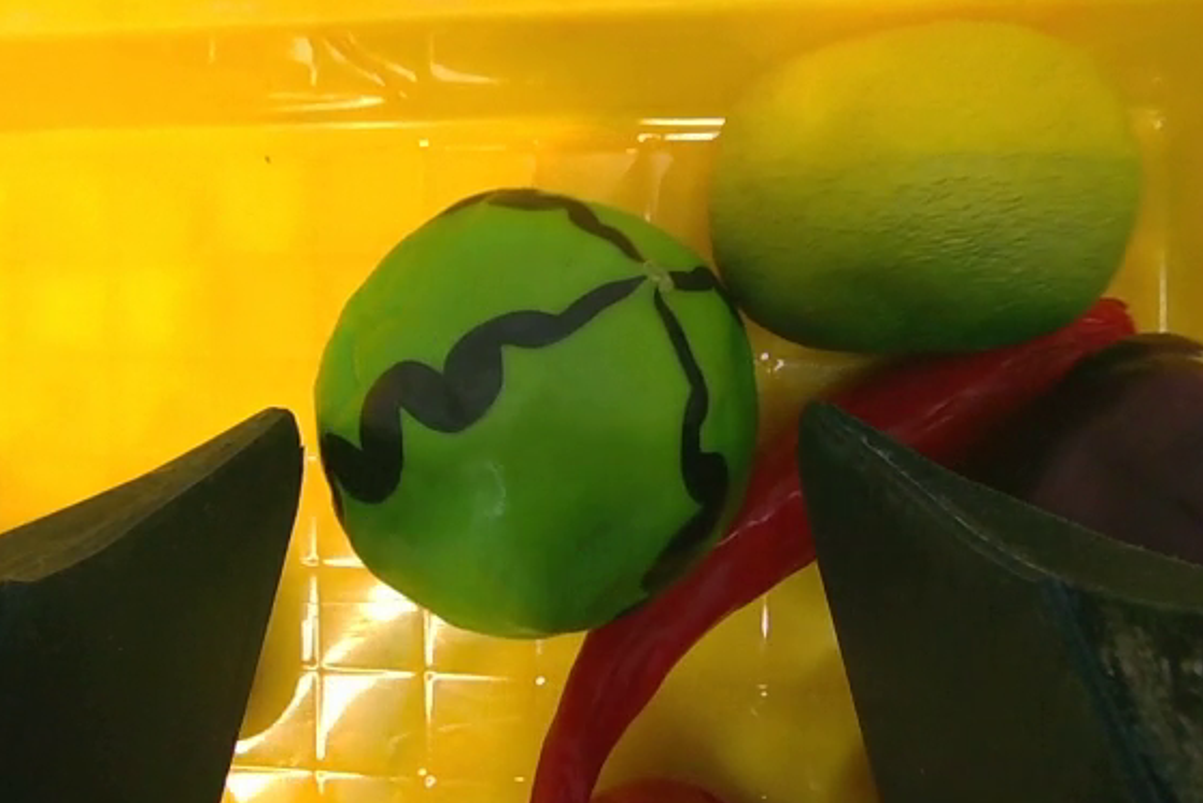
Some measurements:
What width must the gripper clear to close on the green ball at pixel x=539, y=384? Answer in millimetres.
72 millimetres

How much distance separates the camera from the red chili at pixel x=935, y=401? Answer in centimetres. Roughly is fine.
16 centimetres

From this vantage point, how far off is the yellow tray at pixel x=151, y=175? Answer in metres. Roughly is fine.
0.21 metres

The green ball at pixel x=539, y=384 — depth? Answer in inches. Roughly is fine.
5 inches

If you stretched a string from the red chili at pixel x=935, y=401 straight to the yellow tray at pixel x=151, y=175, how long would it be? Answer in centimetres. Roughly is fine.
19 centimetres

